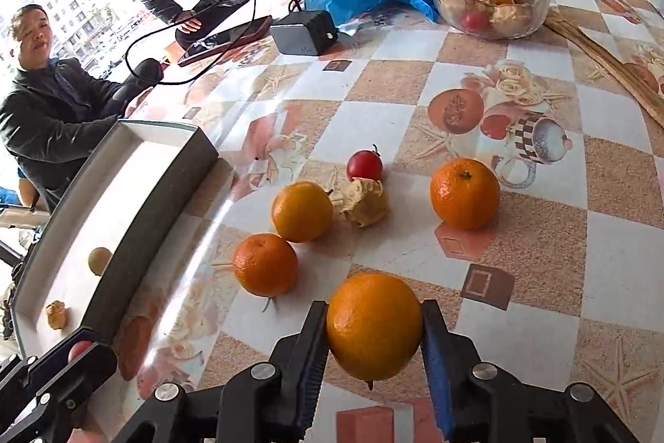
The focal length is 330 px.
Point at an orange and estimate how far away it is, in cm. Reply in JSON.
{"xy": [375, 328], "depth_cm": 9.4}
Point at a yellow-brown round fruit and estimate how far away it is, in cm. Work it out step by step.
Position in the image: (302, 209)
Edges: (273, 224), (329, 199)
Size in the image = √((329 − 273)² + (224 − 199)²) = 61 px
Real size ≈ 3.4 cm
Distance from the camera = focal length × real size ÷ size in the image = 330 × 3.4 ÷ 61 = 18.4 cm
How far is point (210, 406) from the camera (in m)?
0.064
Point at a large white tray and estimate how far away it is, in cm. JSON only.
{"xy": [129, 192], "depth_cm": 26.5}
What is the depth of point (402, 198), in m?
0.192
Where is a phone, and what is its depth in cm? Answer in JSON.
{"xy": [240, 35], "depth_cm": 37.2}
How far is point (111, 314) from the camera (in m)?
0.177
